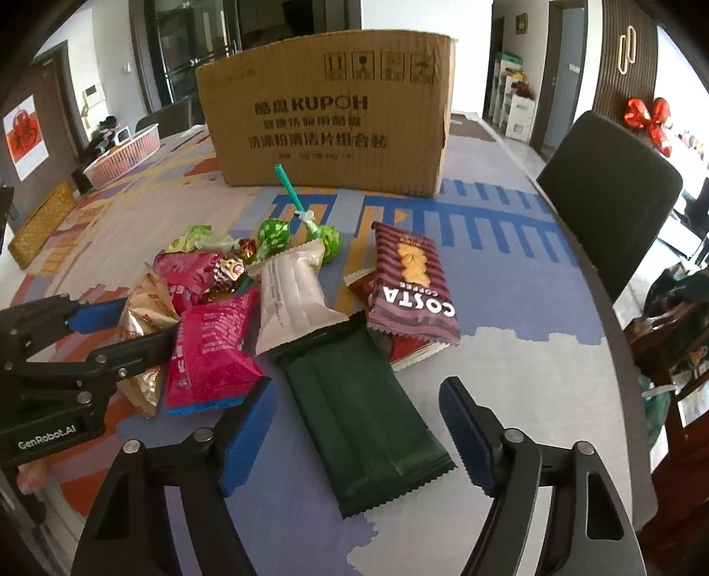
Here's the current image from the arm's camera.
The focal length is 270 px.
Q: How much distance separates the camera from pixel (x=334, y=443)? (Unit: cm)
A: 10.3 centimetres
Q: I want to know how far pixel (x=538, y=317) is from the camera. (Unit: cm)
A: 14.6 centimetres
Q: Give me the depth of pixel (x=210, y=108). (Unit: cm)
A: 18.0 centimetres
Q: Length of the straight line joining pixel (x=538, y=317) and pixel (x=390, y=321)? (Unit: cm)
A: 10.5 centimetres
Q: Camera-to-pixel (x=390, y=321) range? (Unit: cm)
A: 11.6 centimetres
Q: Range to pixel (x=520, y=138)? (Unit: cm)
A: 244.6 centimetres
